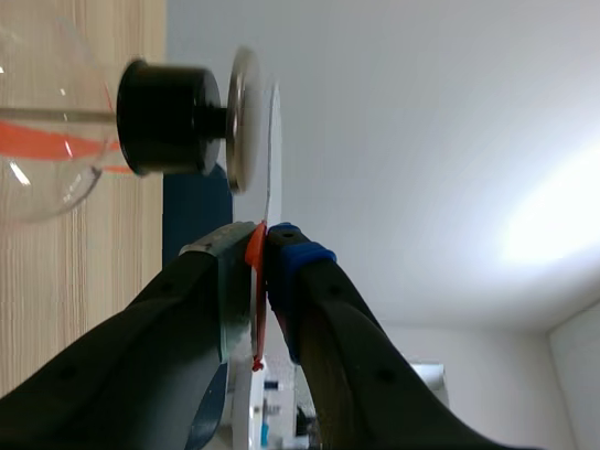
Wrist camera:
nearer the camera? the spot at column 567, row 285 or the spot at column 399, row 332
The spot at column 567, row 285 sits closer.
nearer the camera? the spot at column 298, row 437 or the spot at column 21, row 413
The spot at column 21, row 413 sits closer.
nearer the camera? the spot at column 593, row 216 or the spot at column 104, row 21
The spot at column 104, row 21 sits closer.
